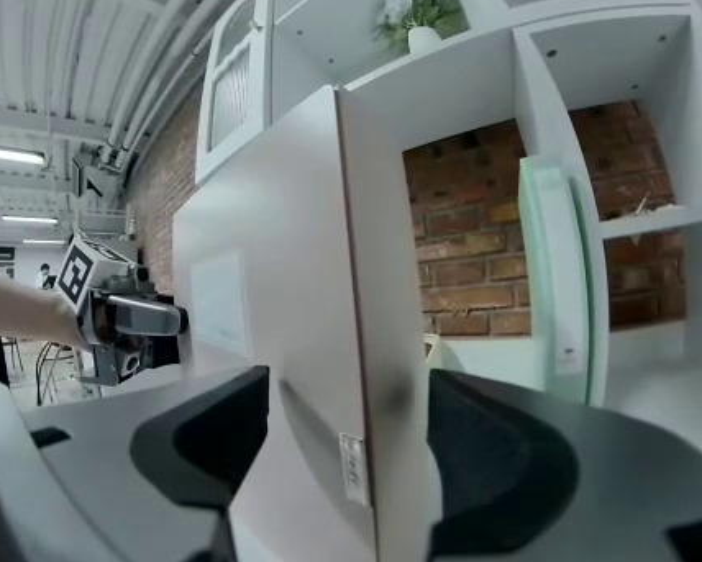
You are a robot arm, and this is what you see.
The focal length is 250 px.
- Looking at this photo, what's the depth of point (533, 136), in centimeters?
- 28.1 cm
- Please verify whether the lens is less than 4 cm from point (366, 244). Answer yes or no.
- no
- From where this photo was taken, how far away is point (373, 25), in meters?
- 0.399 m
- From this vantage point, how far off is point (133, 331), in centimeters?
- 18.4 cm
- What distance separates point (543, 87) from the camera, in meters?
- 0.180 m
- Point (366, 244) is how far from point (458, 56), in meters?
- 0.334 m
